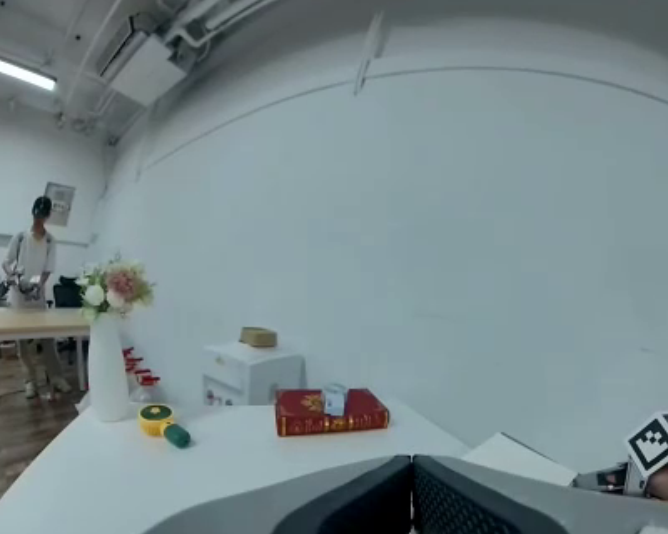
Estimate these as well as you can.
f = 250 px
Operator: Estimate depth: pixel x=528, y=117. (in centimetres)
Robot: 76.8cm
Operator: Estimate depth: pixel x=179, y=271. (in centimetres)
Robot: 179.6cm
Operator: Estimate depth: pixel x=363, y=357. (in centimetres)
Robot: 92.7cm
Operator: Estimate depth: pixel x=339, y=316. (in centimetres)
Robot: 101.5cm
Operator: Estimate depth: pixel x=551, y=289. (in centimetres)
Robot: 61.7cm
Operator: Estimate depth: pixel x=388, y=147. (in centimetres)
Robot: 105.5cm
